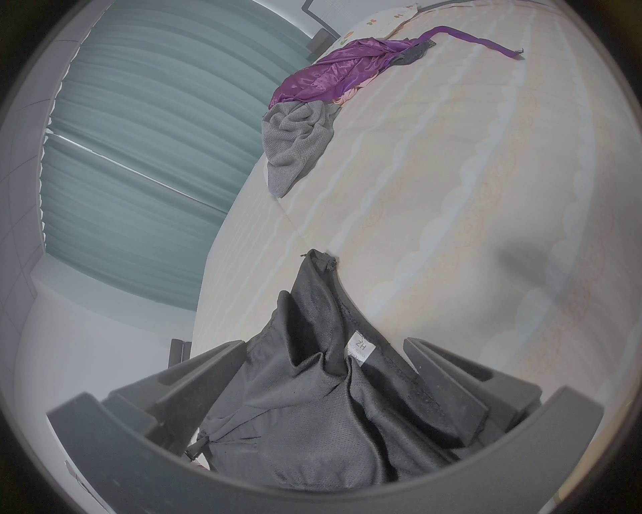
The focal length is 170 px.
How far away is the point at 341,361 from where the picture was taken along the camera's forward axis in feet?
0.374

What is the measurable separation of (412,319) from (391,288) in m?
0.027

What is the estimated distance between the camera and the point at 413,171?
0.131 meters

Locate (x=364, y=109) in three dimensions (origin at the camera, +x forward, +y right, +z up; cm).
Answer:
(23.3, 7.3, 24.8)

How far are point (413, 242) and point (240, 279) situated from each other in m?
0.361

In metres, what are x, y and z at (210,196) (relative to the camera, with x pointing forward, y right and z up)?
(1.352, -0.998, 0.544)

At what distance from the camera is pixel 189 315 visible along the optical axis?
6.515 ft

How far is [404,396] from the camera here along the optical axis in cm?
7.6

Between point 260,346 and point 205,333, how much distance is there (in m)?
0.499

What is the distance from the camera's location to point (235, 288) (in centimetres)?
38.4

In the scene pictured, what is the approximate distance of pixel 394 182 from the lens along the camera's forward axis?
5.69 inches

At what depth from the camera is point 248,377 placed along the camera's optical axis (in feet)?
0.605

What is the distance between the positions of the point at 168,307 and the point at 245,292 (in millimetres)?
2522

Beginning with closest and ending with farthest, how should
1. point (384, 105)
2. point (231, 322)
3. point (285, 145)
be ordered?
point (384, 105) → point (285, 145) → point (231, 322)

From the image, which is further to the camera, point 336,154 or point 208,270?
point 208,270

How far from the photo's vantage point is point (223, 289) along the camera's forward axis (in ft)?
1.553

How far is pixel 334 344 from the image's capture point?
12.1 centimetres

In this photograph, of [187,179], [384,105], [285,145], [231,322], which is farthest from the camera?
[187,179]

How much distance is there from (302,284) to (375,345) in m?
0.089

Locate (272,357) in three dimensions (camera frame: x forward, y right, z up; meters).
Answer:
(0.162, -0.051, -0.105)

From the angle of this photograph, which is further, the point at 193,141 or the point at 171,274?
the point at 171,274

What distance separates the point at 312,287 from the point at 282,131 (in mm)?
296

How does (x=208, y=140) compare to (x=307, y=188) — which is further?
(x=208, y=140)
